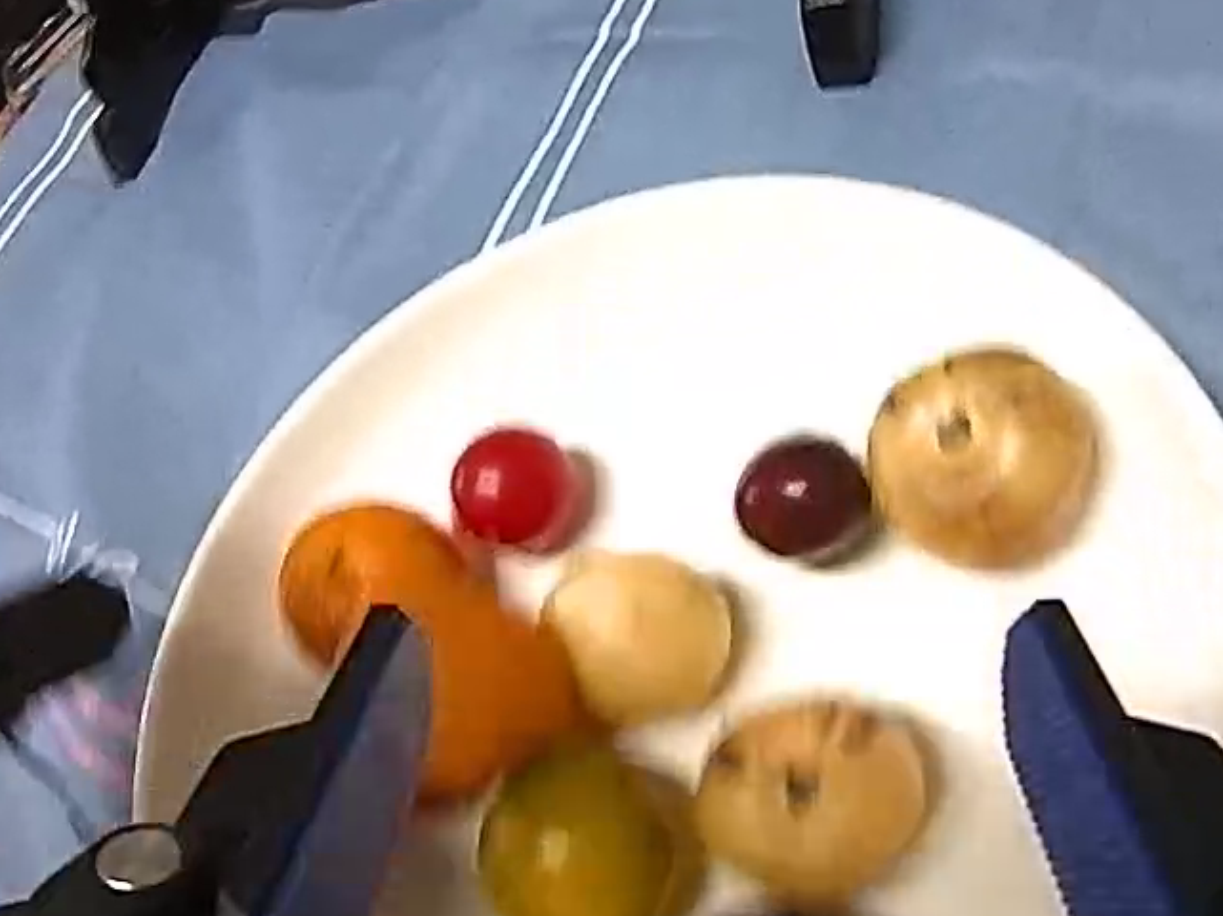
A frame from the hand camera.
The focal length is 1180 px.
Input: If this photo were rotated a quarter turn clockwise, which part would the dark plum end up in, bottom or top?
Options: top | bottom
Output: bottom
Input: Which vertical line of a 3x3 composition grid lies farther from the dark plum: right or left?
Options: right | left
Output: left
